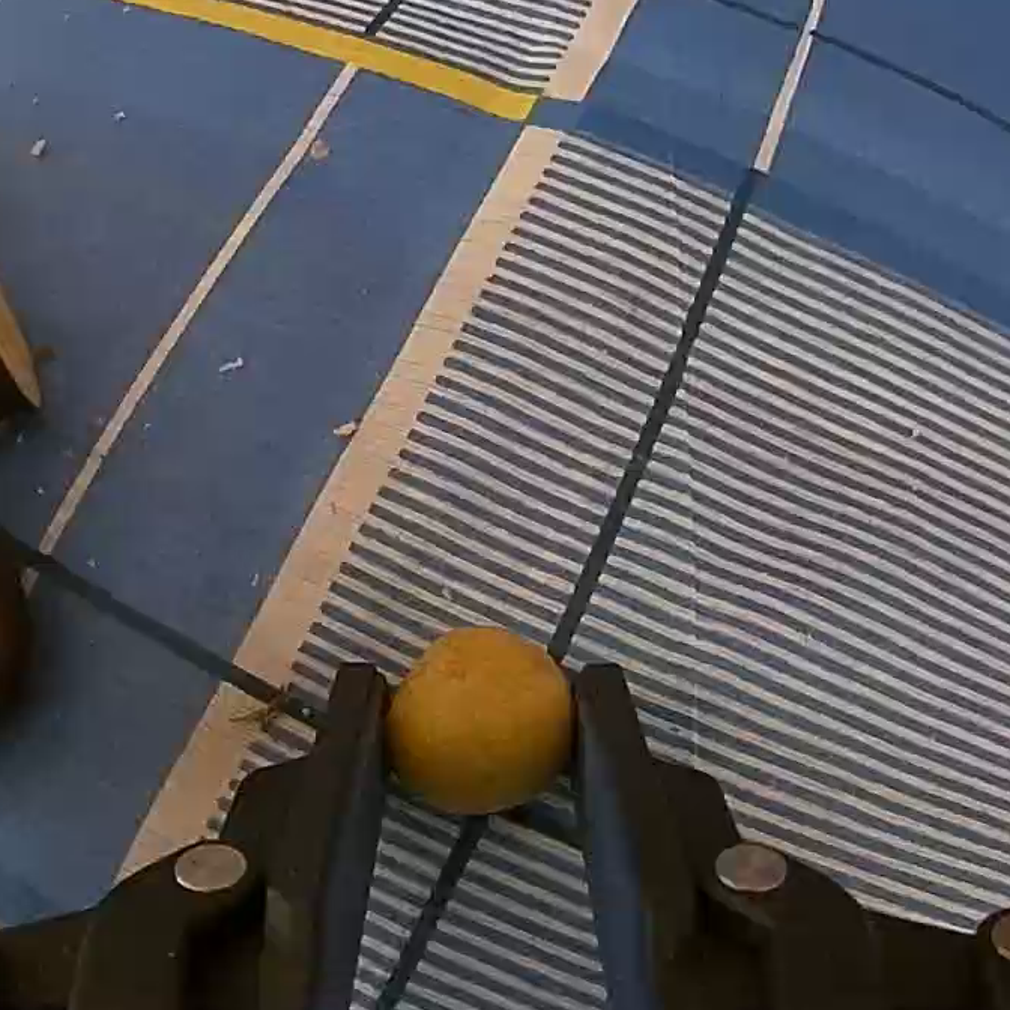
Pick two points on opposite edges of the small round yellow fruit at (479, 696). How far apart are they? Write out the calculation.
Actual size ≈ 2.4 cm
Opposite edges: (479, 627), (479, 813)
Apparent size = 813 − 627 = 186 px
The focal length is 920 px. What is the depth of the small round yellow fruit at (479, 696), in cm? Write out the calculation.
Distance from the camera = focal length × actual size ÷ apparent size = 920 × 2.4 ÷ 186 = 11.9 cm
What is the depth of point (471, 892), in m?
0.114
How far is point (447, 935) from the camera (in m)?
0.111
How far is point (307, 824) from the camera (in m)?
0.085
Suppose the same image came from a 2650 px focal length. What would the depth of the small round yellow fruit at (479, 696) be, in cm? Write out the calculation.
Distance from the camera = focal length × actual size ÷ apparent size = 2650 × 2.4 ÷ 186 = 34.2 cm
